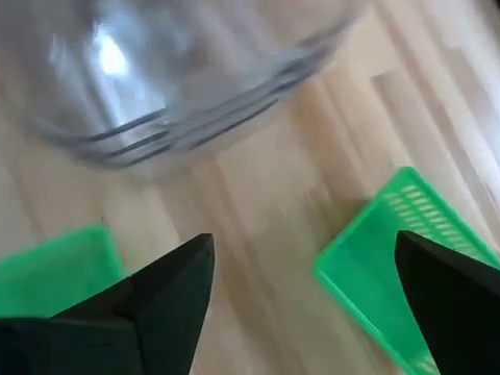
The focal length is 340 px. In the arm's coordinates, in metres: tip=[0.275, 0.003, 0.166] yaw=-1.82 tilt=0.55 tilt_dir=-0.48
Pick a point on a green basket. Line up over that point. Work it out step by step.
Green basket: pixel (32, 284)
Where the gripper would land: (257, 248)
Error right in the picture: about -0.169 m
Error up in the picture: about -0.029 m
Picture right, in the arm's axes = (cos(yaw), sin(yaw)) = (cos(-1.82), sin(-1.82)) = (-0.247, -0.969)
Picture up, in the arm's axes = (-sin(yaw), cos(yaw)) = (0.969, -0.247)
Move = error right * picture right + error up * picture up = -0.169 * (-0.247, -0.969) + (-0.029) * (0.969, -0.247) = (0.014, 0.171) m
Target = tip + move = (0.275, 0.003) + (0.014, 0.171) = (0.289, 0.174) m
Length of the move = sqrt(0.014^2 + 0.171^2) = 0.172 m
Lined up to begin with (within 0.02 m)? 0.172 >= 0.02, so no
